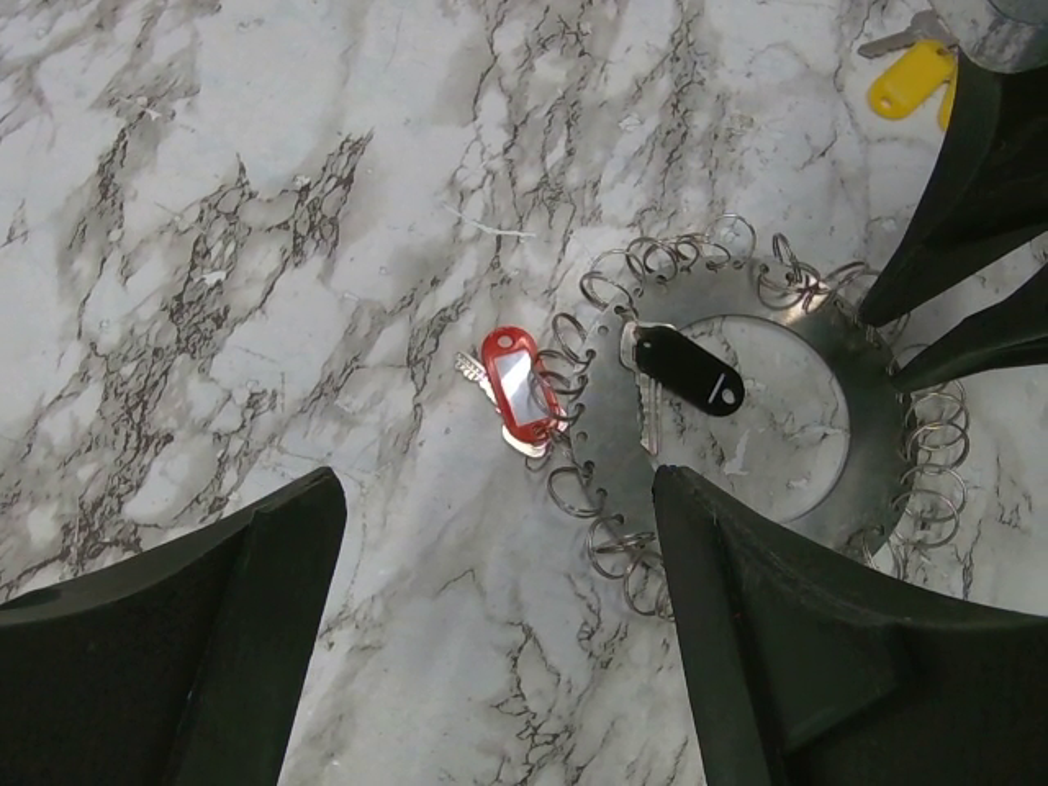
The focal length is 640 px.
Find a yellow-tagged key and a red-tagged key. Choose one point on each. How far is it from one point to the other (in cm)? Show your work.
Yellow-tagged key: at (926, 66), depth ~ 30.0 cm
Red-tagged key: at (526, 397), depth ~ 25.3 cm
Gap across the image ~ 24.5 cm
Depth gap = 30.0 - 25.3 = 4.7 cm
Total distance = sqrt(gap across the image**2 + depth gap**2) = sqrt(24.5**2 + 4.7**2) = 24.9 cm
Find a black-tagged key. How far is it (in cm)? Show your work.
Location: (667, 356)
Opposite edges: (637, 337), (740, 405)
Apparent size = sqrt((740 - 637)**2 + (405 - 337)**2) = 123 px
True size ~ 4.9 cm
Distance = focal length * true size / apparent size = 640 * 4.9 / 123 = 25.5 cm
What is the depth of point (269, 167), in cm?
27.7
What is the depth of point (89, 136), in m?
0.277
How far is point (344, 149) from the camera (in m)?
0.280
